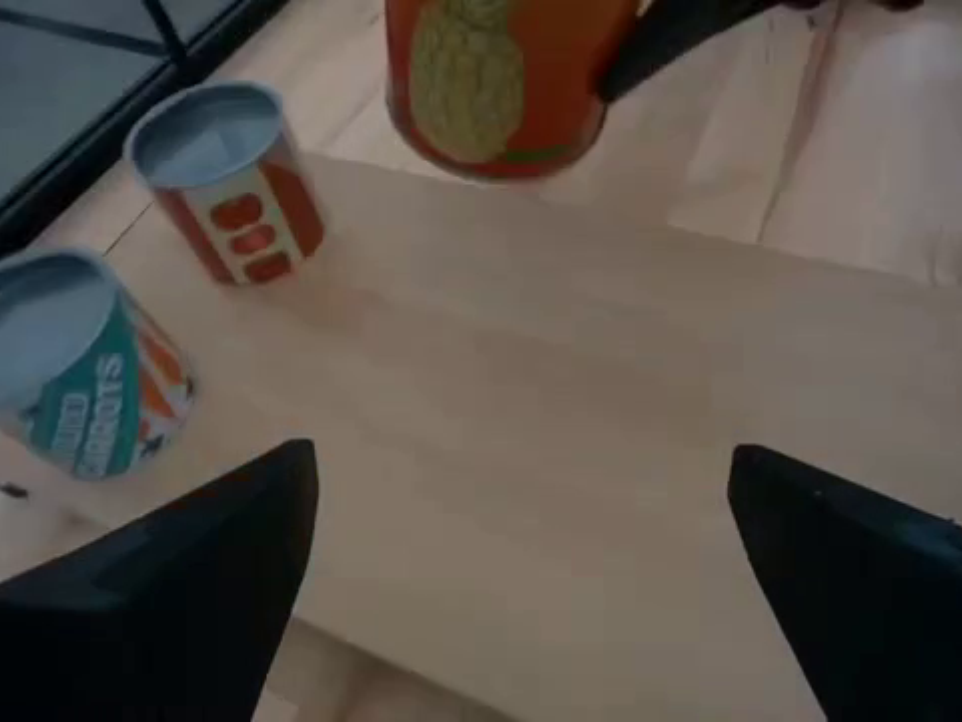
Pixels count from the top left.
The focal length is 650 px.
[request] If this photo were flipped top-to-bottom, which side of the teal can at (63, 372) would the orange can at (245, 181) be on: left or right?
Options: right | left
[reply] right
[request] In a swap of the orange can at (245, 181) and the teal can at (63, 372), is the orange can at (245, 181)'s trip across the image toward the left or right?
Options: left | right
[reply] left
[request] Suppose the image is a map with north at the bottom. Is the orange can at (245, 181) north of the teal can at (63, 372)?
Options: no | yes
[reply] no
